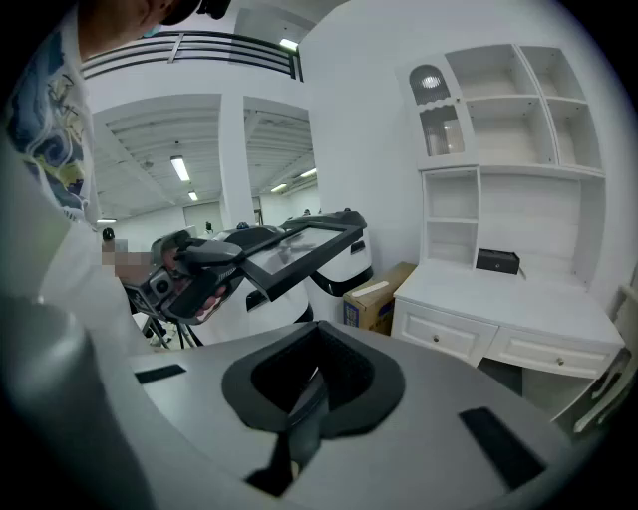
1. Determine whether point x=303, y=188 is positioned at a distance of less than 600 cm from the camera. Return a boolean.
True
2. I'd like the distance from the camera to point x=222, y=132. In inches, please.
About 36.2 in
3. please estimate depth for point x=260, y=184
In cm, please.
About 409.7 cm
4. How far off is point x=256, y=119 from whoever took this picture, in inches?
About 56.0 in
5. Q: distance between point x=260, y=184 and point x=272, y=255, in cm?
About 471.8 cm
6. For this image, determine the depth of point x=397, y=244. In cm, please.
About 103.9 cm
